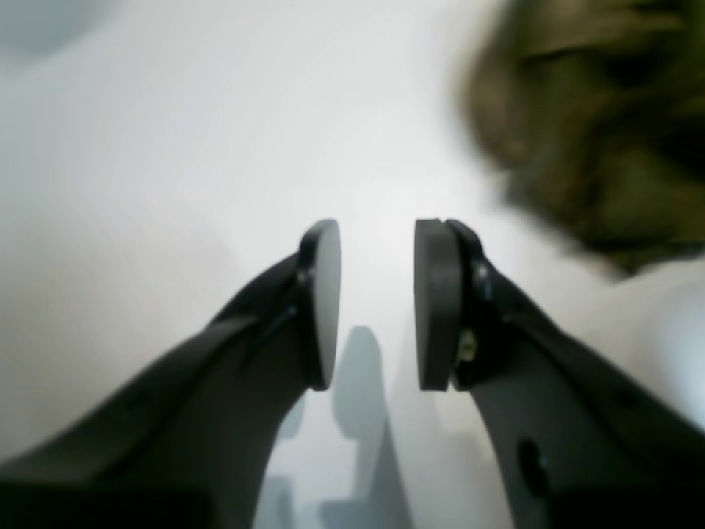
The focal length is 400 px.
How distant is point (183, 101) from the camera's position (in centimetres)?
21.1

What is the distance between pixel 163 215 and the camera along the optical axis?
0.649 feet

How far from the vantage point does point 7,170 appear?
0.666 feet

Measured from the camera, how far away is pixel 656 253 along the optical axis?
0.199m

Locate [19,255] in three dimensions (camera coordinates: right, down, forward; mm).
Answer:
(-151, -4, 193)

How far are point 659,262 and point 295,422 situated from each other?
204mm

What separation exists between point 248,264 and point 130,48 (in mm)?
131

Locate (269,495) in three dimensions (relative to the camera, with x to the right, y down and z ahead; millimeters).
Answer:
(-36, 101, 177)

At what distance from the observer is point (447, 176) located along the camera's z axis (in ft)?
0.667

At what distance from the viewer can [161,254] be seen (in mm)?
193

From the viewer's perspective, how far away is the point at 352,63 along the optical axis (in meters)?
0.218

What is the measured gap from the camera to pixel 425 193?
0.201 metres

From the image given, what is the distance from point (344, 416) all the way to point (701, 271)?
20.3 cm

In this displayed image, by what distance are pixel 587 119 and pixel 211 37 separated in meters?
0.199

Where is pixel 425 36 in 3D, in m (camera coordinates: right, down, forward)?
(0.041, -0.128, 0.222)

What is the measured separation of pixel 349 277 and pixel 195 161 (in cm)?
9.5

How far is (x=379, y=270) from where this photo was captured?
0.194 metres

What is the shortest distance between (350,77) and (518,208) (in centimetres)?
11.3
